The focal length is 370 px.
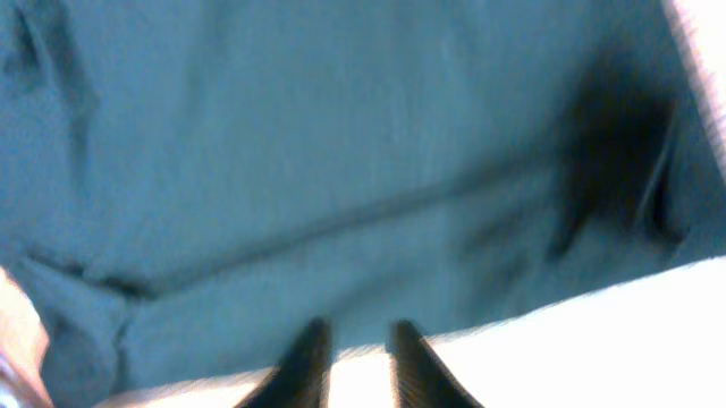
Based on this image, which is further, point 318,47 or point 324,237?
point 324,237

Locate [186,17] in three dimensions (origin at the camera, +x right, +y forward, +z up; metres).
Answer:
(-0.107, 0.225, 0.114)

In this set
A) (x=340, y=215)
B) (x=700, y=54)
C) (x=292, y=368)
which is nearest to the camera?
(x=292, y=368)

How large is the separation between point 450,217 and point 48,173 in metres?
0.366

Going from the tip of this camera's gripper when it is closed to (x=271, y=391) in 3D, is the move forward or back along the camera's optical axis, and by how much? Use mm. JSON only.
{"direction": "back", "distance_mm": 37}

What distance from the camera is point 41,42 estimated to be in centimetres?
28.0

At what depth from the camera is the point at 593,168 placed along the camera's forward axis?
6.73 inches

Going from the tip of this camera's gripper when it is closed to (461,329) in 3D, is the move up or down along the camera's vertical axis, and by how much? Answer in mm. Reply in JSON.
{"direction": "down", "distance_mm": 44}

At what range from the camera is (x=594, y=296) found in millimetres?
191

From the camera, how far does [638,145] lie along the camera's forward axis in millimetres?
162

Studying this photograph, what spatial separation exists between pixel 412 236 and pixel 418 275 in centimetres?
2.7

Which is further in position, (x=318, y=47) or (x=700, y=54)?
(x=318, y=47)

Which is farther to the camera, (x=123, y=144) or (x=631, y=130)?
(x=123, y=144)

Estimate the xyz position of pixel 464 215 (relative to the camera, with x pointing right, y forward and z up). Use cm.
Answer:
(5.8, 20.3, -0.7)

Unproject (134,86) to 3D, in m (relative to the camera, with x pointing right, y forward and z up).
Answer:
(-0.161, 0.261, 0.083)

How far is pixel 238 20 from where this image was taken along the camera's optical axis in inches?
8.39

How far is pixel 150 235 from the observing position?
0.311 m

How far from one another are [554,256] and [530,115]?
2.96 inches

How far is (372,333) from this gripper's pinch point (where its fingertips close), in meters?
0.171

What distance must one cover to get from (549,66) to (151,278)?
0.346 meters

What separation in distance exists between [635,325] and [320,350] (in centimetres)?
19.0

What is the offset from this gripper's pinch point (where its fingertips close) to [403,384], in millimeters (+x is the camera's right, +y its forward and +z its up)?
(9, -23, -1)

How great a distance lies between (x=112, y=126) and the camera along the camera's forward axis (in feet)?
0.928

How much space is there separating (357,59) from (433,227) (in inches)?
4.00

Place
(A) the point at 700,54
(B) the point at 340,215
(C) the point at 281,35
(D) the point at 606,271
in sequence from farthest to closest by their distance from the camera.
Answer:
(B) the point at 340,215 → (C) the point at 281,35 → (D) the point at 606,271 → (A) the point at 700,54

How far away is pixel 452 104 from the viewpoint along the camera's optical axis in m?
0.185

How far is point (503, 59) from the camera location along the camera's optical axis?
0.170 meters
